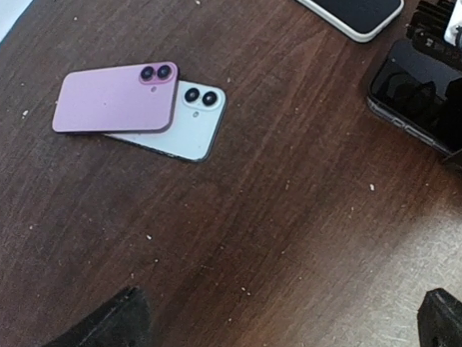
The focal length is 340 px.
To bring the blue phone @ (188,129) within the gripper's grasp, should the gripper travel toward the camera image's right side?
no

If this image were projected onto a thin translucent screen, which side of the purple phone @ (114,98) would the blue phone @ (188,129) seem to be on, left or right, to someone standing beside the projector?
right

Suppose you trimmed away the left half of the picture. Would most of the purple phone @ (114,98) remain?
no

